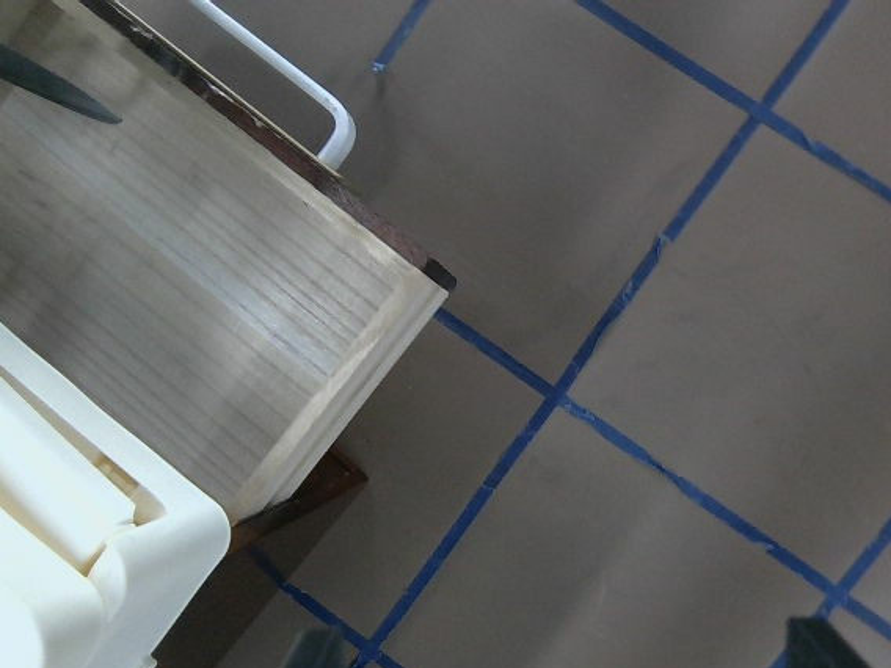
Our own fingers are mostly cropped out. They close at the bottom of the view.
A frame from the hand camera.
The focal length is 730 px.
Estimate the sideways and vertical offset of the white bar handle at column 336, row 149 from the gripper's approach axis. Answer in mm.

102 millimeters to the left; 157 millimeters up

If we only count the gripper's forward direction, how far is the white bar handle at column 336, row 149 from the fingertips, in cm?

approximately 23.8 centimeters

